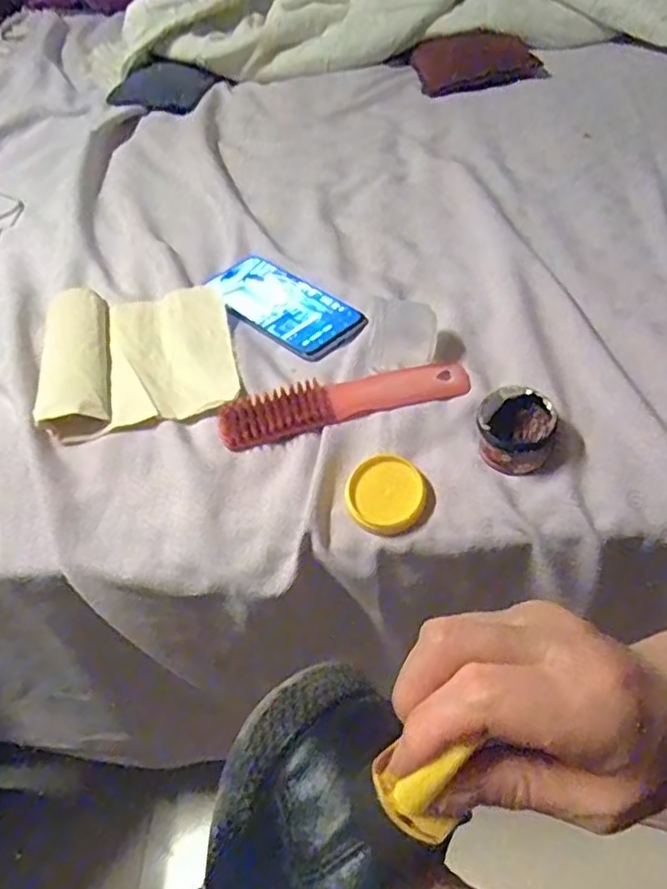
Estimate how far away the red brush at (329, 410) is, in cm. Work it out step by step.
Edges: (219, 432), (464, 368)
Actual span parallel to the image plane ≈ 19.5 cm
Apparent span = √((464 - 219)² + (432 - 368)²) = 253 px
Focal length ≈ 640 px
Depth = focal length · actual span / apparent span = 640 · 19.5 / 253 = 49.3 cm
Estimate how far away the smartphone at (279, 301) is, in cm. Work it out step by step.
Edges: (223, 271), (344, 343)
Actual span parallel to the image plane ≈ 12.9 cm
Apparent span = √((344 - 223)² + (343 - 271)²) = 141 px
Depth = focal length · actual span / apparent span = 640 · 12.9 / 141 = 58.6 cm
